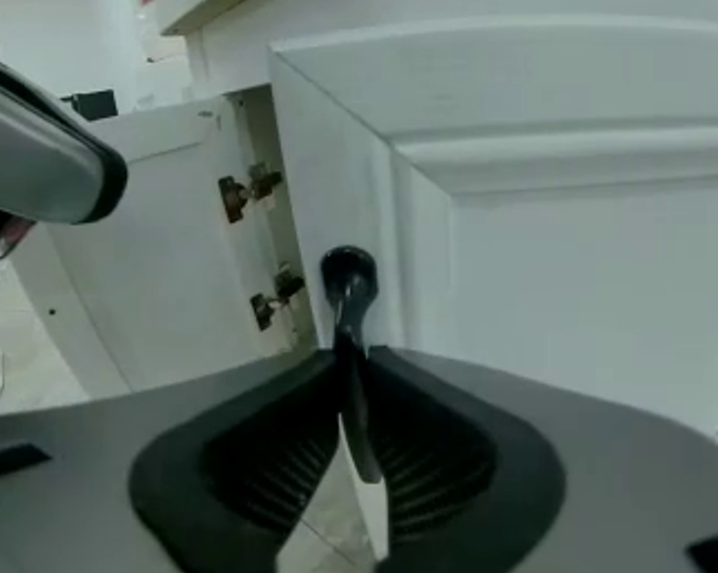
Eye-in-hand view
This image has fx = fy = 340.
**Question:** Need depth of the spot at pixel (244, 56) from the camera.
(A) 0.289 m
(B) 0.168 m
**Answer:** (A) 0.289 m

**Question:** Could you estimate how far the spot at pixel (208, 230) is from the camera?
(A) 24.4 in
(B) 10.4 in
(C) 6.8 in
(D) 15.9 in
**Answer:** (D) 15.9 in

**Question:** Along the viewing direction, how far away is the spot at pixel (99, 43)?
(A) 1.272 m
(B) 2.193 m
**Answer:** (B) 2.193 m

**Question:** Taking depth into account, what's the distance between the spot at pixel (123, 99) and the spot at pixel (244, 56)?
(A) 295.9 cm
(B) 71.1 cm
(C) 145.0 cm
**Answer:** (A) 295.9 cm

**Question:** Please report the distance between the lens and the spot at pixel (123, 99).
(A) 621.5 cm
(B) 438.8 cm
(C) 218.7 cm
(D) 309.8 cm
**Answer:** (C) 218.7 cm

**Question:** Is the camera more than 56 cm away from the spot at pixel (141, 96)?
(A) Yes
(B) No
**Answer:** (A) Yes

